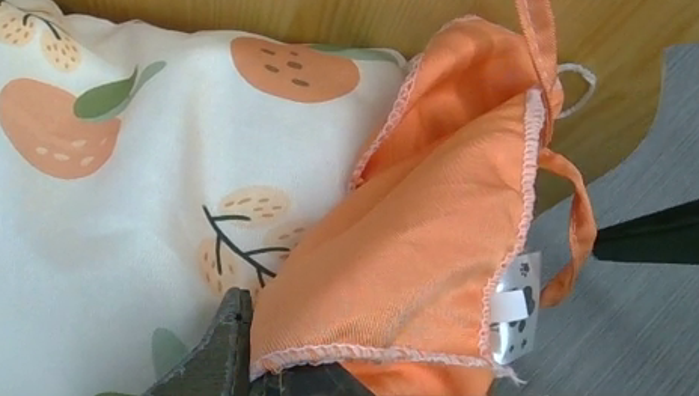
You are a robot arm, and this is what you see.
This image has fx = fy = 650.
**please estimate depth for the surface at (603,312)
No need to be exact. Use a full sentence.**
From the lens, the surface at (603,312) is about 15 in away.

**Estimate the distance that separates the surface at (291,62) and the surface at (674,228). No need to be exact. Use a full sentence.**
Measured in 3D, the distance from the surface at (291,62) to the surface at (674,228) is 5 in.

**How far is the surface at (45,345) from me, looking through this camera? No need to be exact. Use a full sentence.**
The photo places the surface at (45,345) at a depth of 6 in.

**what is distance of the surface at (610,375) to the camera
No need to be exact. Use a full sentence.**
The camera depth at the surface at (610,375) is 14 in.

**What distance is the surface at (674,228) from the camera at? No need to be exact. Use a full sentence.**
Measured from the camera, the surface at (674,228) is 9 in away.

